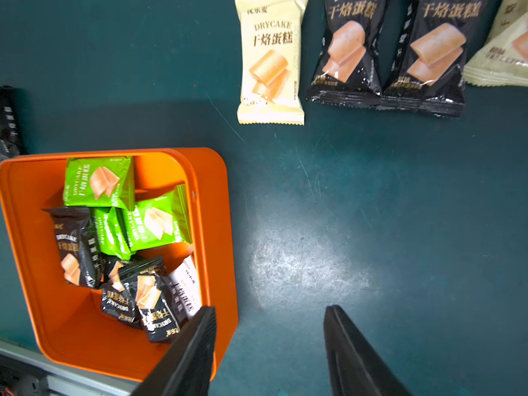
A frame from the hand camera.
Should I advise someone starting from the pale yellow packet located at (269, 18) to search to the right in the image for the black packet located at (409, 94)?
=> yes
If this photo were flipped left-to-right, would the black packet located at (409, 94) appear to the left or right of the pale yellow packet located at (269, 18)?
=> left
